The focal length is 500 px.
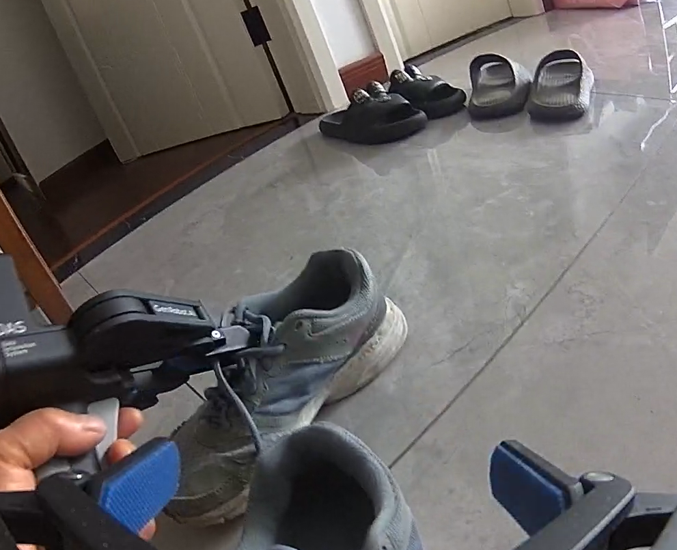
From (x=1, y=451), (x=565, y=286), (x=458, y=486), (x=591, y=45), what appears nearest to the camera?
(x=1, y=451)

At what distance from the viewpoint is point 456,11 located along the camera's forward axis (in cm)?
154.8

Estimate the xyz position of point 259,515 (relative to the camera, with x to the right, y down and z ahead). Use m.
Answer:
(-0.042, 0.126, 0.246)

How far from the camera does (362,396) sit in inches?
15.51

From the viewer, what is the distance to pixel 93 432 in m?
0.232

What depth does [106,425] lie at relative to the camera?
0.246 meters

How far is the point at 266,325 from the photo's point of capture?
0.346m

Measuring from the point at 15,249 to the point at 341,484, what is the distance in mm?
529

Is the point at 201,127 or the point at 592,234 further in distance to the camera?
the point at 201,127

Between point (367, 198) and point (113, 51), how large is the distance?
3.830 ft

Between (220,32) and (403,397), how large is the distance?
3.725 ft

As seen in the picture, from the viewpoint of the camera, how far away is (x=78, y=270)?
88.5cm

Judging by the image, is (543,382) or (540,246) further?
(540,246)

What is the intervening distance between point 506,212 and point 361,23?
87.7cm

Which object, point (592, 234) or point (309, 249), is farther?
point (309, 249)

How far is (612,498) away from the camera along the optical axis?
73 millimetres

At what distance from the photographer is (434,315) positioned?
1.472 feet

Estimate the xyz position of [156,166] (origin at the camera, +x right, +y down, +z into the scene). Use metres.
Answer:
(-0.520, -0.319, 1.387)

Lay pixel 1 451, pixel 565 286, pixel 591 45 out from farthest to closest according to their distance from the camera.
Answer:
1. pixel 591 45
2. pixel 565 286
3. pixel 1 451

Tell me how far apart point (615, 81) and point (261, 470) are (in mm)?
936

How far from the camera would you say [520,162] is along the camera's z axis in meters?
0.645

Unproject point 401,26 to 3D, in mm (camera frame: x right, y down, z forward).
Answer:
(187, -750, 1402)

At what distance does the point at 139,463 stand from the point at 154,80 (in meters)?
1.508
